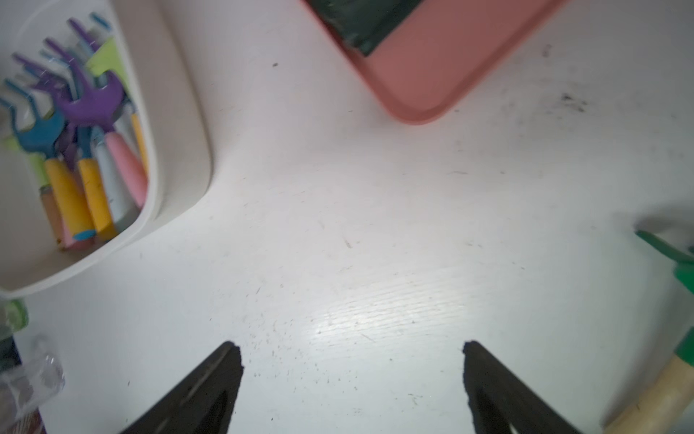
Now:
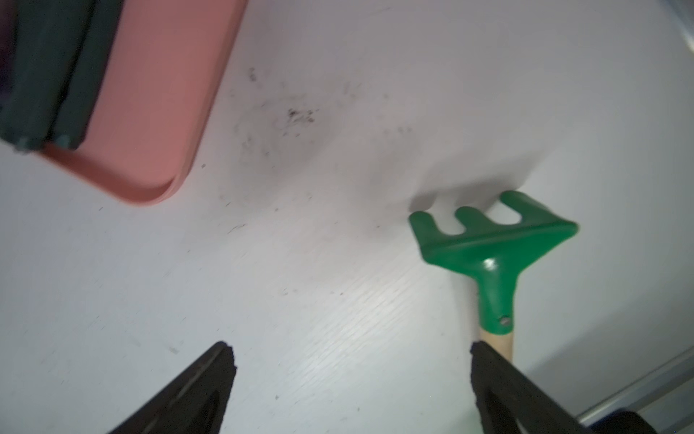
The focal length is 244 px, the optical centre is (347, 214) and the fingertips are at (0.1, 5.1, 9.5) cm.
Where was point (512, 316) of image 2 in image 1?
out of view
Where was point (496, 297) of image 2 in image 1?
out of view
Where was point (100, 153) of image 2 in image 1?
[378, 67]
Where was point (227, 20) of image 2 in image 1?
out of view
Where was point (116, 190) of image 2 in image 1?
[383, 99]
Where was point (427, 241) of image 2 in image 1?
[680, 259]
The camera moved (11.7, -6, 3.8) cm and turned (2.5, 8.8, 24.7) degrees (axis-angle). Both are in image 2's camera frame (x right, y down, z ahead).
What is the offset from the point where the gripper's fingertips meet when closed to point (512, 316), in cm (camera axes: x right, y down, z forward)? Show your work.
Same point in image 1: out of view, so can't triangulate
Depth ~ 13.3 cm
Right of the camera ~ 9.0 cm
Down from the camera ~ 5.2 cm
From the fingertips = (right, down, depth) - fingertips = (9.0, 5.2, 13.3) - (0.1, 5.1, 9.5) = (8.9, 0.1, 3.8) cm
Between the fingers? no
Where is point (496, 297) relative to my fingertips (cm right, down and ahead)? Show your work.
Same point in image 1: out of view, so can't triangulate
Depth ~ 12.9 cm
Right of the camera ~ 7.9 cm
Down from the camera ~ 4.1 cm
From the fingertips = (right, down, depth) - fingertips = (7.9, 4.1, 12.9) - (0.1, 5.1, 9.5) = (7.8, -1.0, 3.4) cm
Between the fingers? no
